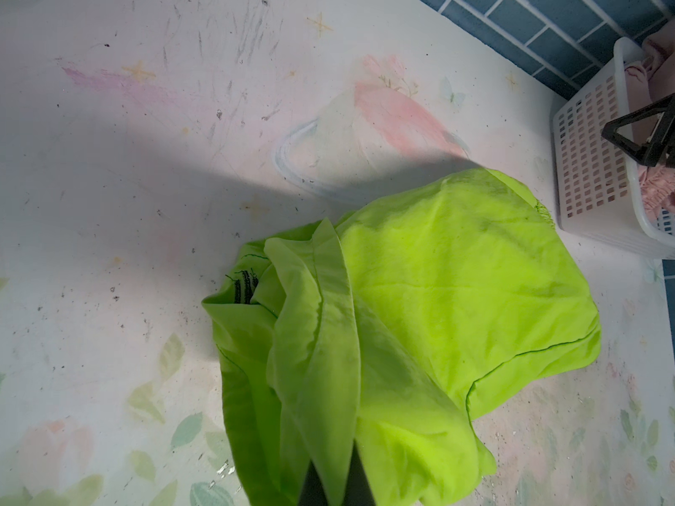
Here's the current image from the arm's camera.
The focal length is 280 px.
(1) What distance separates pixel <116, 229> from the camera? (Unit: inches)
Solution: 8.4 in
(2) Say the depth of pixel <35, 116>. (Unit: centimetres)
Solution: 20.9 cm
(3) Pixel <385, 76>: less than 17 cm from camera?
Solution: No
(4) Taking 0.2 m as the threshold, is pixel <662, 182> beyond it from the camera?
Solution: Yes
